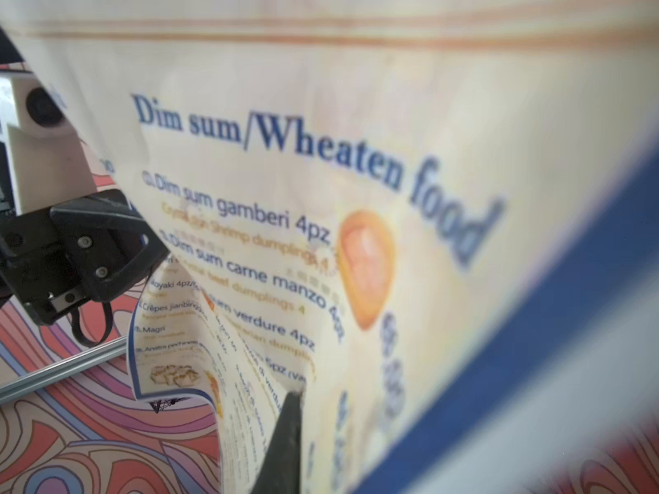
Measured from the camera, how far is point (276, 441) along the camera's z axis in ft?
0.228

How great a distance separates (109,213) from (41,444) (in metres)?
0.692

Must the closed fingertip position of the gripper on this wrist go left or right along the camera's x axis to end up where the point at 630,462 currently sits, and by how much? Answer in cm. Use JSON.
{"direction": "right", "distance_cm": 38.7}

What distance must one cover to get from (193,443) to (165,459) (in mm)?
65

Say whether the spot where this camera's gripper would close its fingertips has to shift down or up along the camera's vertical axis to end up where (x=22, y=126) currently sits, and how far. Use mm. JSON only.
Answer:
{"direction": "up", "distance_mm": 118}

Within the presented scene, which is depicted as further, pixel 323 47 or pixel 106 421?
pixel 106 421

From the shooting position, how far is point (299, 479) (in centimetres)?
6.3

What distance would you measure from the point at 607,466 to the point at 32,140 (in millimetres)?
708

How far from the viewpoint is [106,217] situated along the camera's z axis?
164 millimetres

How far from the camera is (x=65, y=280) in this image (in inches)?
6.99

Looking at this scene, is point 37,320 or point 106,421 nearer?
point 37,320

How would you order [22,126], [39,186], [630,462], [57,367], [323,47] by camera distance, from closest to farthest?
1. [323,47]
2. [22,126]
3. [39,186]
4. [630,462]
5. [57,367]

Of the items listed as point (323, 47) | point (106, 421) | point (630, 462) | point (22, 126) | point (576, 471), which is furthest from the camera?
point (106, 421)

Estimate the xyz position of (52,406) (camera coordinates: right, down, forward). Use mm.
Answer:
(-575, 309, 518)

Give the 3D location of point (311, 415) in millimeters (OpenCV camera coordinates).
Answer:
(-6, 45, 78)

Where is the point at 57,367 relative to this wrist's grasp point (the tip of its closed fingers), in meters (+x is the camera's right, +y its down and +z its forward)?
(-0.545, 0.179, 0.415)

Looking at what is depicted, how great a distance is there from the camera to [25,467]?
0.498m

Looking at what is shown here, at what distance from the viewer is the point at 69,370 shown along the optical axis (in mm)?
518

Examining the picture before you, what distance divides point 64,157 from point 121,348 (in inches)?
21.05

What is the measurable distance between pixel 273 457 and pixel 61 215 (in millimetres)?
197

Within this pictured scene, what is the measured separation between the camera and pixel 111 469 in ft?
1.839

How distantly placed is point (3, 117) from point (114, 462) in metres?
0.719

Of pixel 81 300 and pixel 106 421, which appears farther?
pixel 106 421

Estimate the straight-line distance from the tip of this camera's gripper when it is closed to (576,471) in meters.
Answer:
0.583

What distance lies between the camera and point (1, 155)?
0.166m

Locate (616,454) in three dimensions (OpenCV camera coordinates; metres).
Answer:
(0.373, 0.253, 0.402)

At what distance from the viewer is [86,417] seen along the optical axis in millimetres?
543
